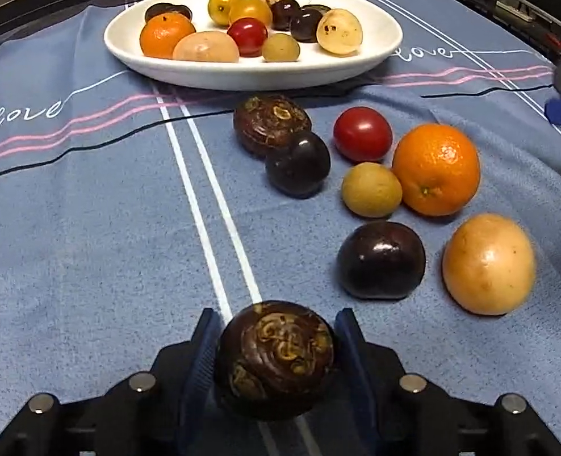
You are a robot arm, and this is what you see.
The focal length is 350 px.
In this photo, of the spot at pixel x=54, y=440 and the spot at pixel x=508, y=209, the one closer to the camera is the spot at pixel x=54, y=440.
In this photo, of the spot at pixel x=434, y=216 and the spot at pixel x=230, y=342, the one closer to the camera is the spot at pixel x=230, y=342.
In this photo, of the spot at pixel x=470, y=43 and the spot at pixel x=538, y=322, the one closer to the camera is the spot at pixel x=538, y=322.
